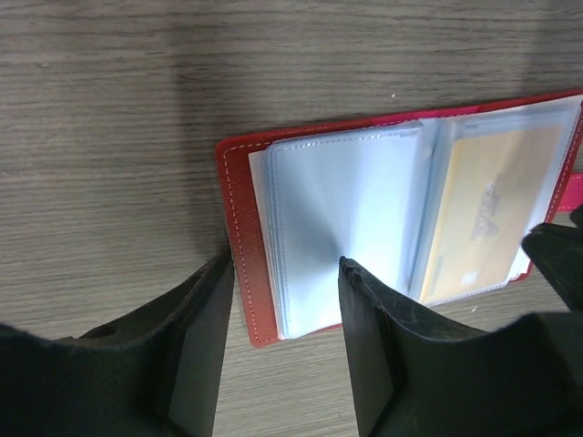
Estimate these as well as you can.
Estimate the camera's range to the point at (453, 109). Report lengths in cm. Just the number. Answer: 13.6
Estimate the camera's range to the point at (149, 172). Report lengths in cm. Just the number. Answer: 12.4
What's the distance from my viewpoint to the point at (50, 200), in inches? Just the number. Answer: 4.8
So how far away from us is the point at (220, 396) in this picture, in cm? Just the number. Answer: 19.7
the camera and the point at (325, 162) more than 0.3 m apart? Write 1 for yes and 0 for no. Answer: 0
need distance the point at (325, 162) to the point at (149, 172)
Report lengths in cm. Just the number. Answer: 6.2
